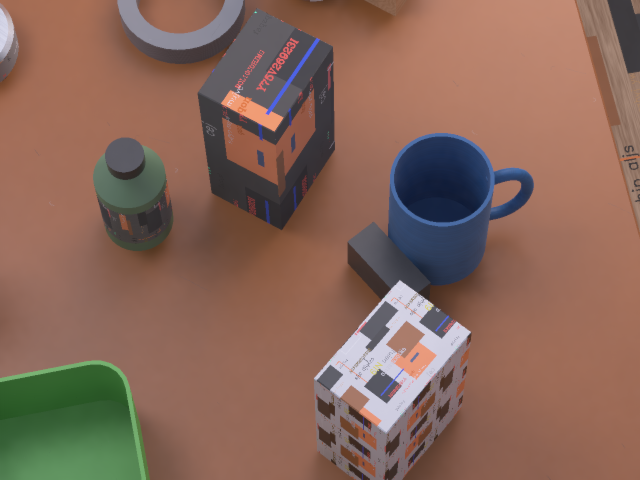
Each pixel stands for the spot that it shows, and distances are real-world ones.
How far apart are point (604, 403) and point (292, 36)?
37.4 cm

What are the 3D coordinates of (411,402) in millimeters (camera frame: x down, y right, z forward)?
(113, 64, 1422)

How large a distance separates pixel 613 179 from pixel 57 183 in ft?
1.493

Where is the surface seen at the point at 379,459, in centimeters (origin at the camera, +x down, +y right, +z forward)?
(15.9, 4.3, 147.4)

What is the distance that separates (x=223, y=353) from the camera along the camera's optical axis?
160.8 centimetres

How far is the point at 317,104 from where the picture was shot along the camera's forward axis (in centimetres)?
156.7

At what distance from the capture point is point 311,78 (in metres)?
1.518

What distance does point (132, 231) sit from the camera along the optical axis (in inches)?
63.49

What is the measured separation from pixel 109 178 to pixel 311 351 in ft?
0.688

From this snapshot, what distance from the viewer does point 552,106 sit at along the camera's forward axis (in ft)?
5.567

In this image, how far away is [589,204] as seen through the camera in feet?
5.440

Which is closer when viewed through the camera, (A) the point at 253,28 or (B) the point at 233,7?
(A) the point at 253,28

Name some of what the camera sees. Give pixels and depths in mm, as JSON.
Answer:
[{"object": "block", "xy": [383, 263], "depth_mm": 1594}, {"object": "bottle", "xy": [133, 195], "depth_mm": 1569}]

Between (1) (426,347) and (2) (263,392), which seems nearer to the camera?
(1) (426,347)

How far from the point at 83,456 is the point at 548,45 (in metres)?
0.522

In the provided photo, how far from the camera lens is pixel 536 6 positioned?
5.700 feet

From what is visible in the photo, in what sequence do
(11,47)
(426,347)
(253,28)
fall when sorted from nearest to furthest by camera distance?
(426,347) → (253,28) → (11,47)

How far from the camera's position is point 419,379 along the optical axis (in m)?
1.429
